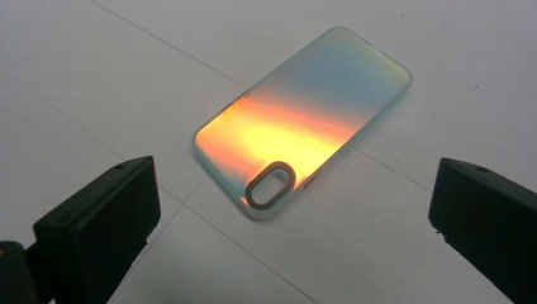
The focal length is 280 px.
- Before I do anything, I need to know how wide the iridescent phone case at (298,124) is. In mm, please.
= 78
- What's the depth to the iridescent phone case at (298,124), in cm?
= 19.1
